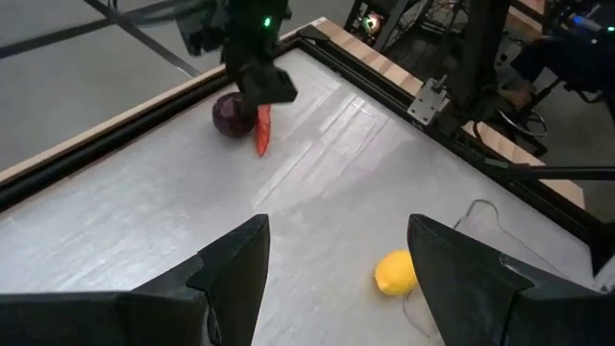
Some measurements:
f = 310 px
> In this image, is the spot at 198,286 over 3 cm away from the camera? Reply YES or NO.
YES.
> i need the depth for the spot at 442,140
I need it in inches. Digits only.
25.3
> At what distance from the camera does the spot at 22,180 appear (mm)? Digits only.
338
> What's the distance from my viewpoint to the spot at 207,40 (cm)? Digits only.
32.7
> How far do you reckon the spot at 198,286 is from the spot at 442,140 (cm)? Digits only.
65.9
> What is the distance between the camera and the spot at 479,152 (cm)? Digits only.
65.7
